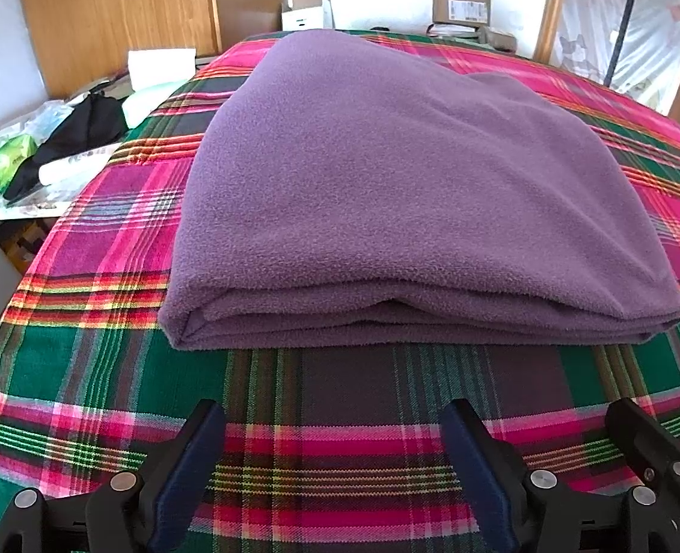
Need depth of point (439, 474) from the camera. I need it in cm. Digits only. 8.5
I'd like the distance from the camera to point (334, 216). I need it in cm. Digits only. 8.9
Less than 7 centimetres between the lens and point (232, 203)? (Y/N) N
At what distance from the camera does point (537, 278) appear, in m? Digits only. 0.087
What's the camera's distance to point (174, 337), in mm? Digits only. 97
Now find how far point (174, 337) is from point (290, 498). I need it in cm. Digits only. 5.5
